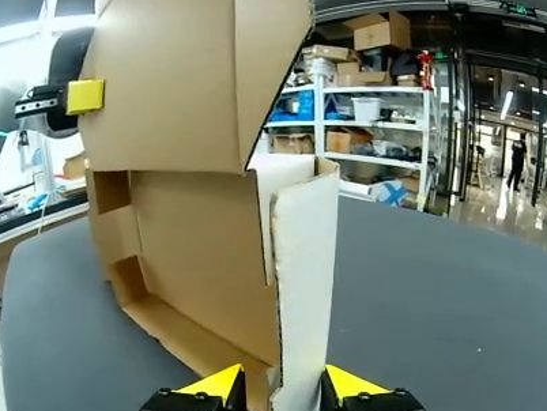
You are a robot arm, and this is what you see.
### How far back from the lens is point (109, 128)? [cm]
about 16.4 centimetres

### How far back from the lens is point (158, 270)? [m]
about 0.243 metres

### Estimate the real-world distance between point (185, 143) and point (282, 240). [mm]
about 66 millimetres

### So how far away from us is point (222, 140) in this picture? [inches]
about 3.9 inches

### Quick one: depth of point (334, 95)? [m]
about 2.935 metres

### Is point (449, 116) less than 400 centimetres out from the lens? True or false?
true

